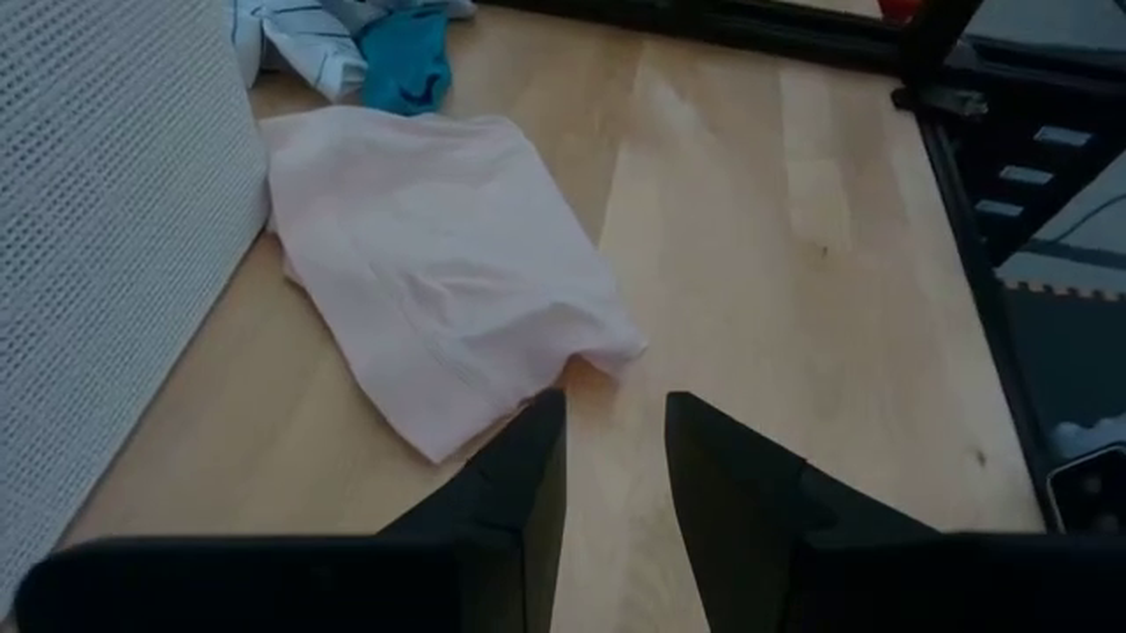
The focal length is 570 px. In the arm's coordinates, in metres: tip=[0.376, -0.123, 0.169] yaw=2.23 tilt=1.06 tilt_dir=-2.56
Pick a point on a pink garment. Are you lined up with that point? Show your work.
Pink garment: at (451, 269)
Going straight down, the gripper lands at: (539, 624)
Offset right in the image ≈ -0.058 m
Offset up in the image ≈ 0.172 m
Image right, in the arm's axes = (cos(yaw), sin(yaw)) = (cos(2.23), sin(2.23)) = (-0.612, 0.790)
Image up, in the arm's axes = (-sin(yaw), cos(yaw)) = (-0.790, -0.612)
Move = offset right × image right + offset up × image up = -0.058 × (-0.612, 0.790) + 0.172 × (-0.790, -0.612) = (-0.100, -0.151) m
Goal = tip + move = (0.376, -0.123) + (-0.100, -0.151) = (0.276, -0.274) m
Distance to move = √((-0.100)² + (-0.151)²) = 0.181 m
Lined up (within 0.02 m)? 0.181 ≥ 0.02, so no
